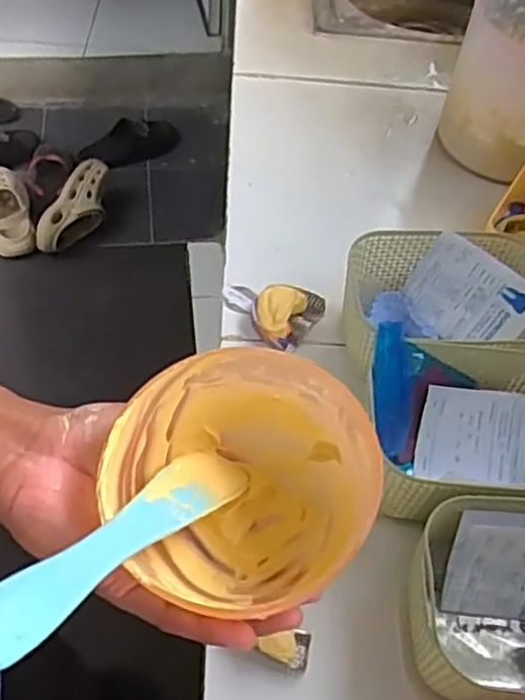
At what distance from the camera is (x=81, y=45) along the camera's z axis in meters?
2.24

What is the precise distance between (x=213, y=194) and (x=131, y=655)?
124.2 cm

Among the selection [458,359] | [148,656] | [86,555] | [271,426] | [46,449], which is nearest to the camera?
[86,555]

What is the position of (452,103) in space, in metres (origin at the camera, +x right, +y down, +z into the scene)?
(0.208, -0.270, 0.770)

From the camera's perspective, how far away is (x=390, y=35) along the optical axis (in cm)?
94.6

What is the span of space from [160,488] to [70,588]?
8.0 centimetres

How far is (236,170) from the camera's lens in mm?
754

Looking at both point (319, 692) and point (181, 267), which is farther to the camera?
point (181, 267)

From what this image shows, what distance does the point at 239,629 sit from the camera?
29.1 centimetres

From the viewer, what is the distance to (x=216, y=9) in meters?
2.16

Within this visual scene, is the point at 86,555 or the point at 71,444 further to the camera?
the point at 71,444

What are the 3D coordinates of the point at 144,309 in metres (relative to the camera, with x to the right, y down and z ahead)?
(-0.311, -0.106, 1.855)

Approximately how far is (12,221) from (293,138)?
1195 millimetres

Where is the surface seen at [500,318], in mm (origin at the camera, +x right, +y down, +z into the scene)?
(203, -26, 594)

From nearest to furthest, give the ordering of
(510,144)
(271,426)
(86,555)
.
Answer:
1. (86,555)
2. (271,426)
3. (510,144)

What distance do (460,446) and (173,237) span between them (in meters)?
1.46

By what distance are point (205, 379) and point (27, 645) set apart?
0.15 meters

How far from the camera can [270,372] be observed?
34.2cm

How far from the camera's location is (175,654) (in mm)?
1172

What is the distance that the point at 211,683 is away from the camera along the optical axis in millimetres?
446

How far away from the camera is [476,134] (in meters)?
0.76

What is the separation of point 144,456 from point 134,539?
57 millimetres
